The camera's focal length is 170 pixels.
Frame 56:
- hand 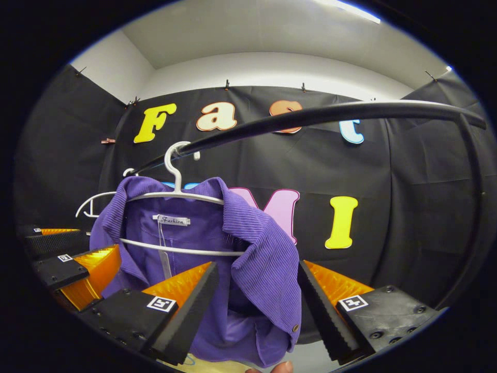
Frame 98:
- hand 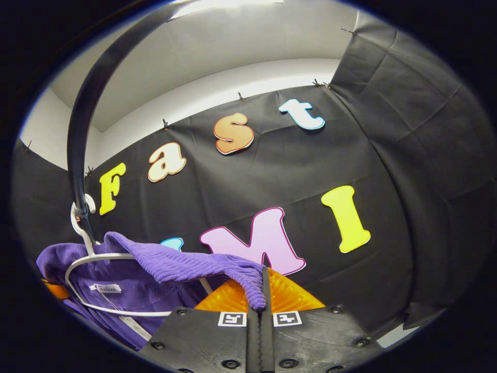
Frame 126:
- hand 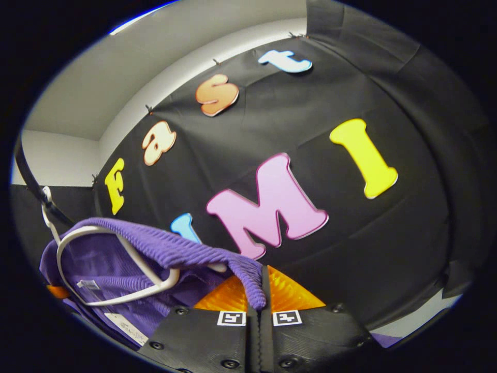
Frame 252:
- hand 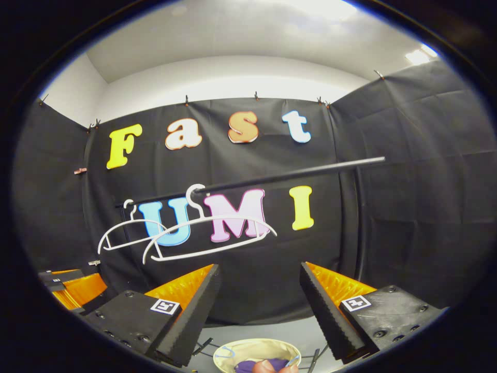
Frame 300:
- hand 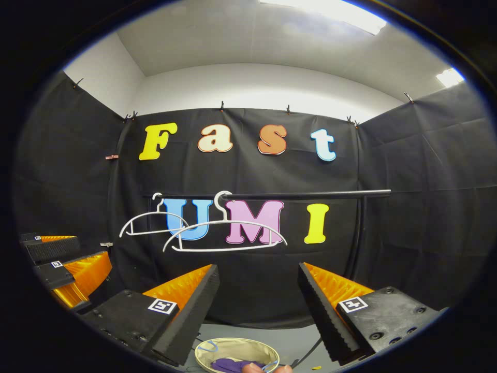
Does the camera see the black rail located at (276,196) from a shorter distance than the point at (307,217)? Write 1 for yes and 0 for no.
1

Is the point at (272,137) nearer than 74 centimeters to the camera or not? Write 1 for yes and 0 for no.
0

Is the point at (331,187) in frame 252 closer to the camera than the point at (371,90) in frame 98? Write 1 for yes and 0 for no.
0

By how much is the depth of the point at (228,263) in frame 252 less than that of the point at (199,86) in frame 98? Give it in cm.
65.5 centimeters.

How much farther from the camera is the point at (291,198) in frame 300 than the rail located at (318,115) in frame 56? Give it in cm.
24.9 centimeters.

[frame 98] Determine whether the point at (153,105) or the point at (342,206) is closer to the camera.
The point at (342,206).

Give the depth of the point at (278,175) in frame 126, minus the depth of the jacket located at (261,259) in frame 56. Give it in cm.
24.5 centimeters.

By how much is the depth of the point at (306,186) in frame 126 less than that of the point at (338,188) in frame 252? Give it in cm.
54.9 centimeters.

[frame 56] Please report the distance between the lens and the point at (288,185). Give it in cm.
70.0 centimeters.

